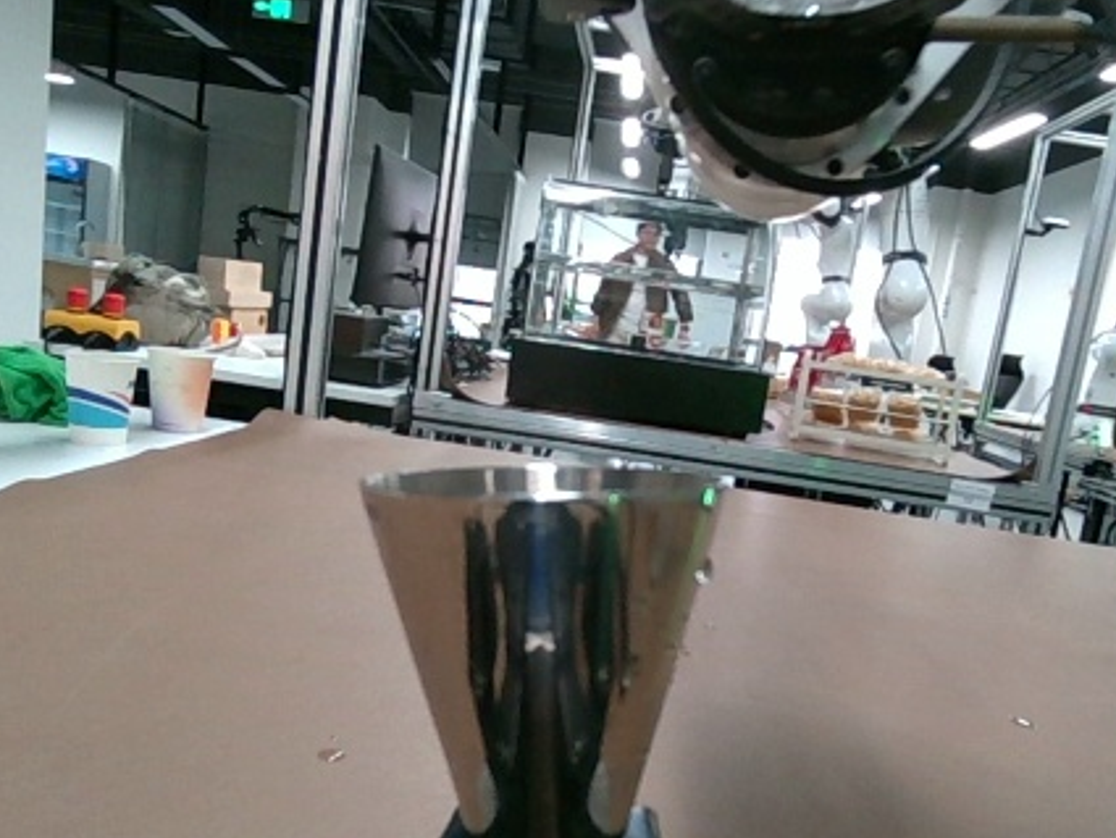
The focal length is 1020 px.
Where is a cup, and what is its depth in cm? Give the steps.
Location: (98, 374)
Edges: (69, 395), (131, 400)
Size in the image = √((131 - 69)² + (400 - 395)²) = 62 px
Real size ≈ 5.7 cm
Depth = focal length · real size / size in the image = 1020 · 5.7 / 62 = 93.8 cm
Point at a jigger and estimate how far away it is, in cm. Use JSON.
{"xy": [542, 581], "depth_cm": 11.1}
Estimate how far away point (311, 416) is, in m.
1.250
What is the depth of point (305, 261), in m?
1.199
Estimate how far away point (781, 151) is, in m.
0.354
